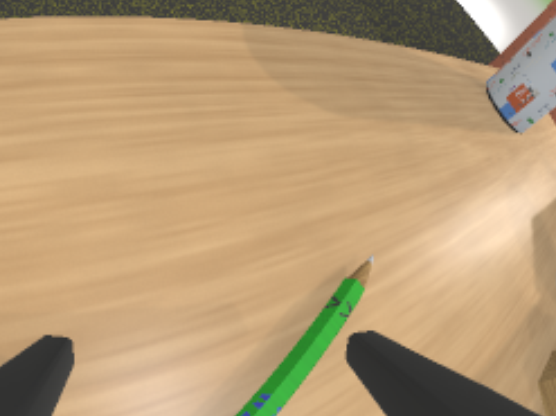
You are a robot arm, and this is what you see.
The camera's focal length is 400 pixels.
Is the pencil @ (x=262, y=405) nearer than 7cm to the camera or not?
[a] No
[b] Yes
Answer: [a] No
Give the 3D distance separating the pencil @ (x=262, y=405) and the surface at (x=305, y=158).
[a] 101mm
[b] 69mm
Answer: [a] 101mm
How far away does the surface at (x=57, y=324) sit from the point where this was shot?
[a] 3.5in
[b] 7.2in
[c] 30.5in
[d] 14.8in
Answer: [a] 3.5in
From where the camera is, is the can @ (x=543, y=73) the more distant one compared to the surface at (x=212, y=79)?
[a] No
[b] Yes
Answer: [b] Yes
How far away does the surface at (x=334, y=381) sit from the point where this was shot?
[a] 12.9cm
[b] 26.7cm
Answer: [a] 12.9cm
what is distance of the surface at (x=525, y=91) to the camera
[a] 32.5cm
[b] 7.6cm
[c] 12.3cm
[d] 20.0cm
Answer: [a] 32.5cm
